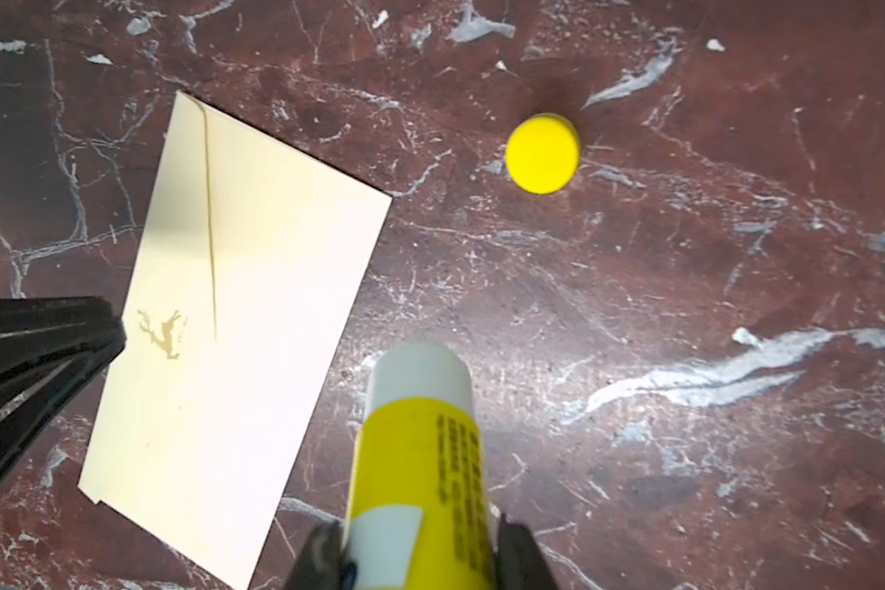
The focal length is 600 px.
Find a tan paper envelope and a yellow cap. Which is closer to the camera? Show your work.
Tan paper envelope: pixel (259, 227), depth ≈ 26.9 cm
Yellow cap: pixel (544, 148), depth ≈ 20.2 cm
Compare the depths: 20.2 < 26.9
Closer: yellow cap
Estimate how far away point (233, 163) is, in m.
0.268
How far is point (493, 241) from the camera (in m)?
0.236
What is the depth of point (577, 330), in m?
0.232
